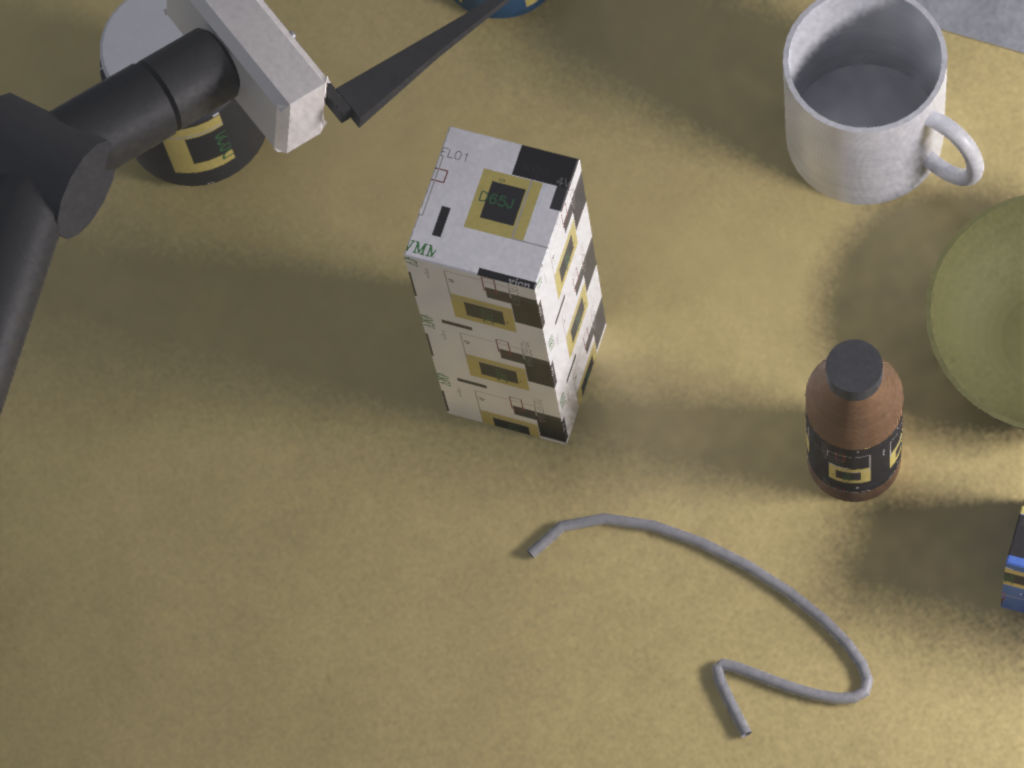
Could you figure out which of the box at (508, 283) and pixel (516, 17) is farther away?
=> pixel (516, 17)
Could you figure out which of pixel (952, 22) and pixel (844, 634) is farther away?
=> pixel (952, 22)
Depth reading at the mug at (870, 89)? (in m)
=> 2.14
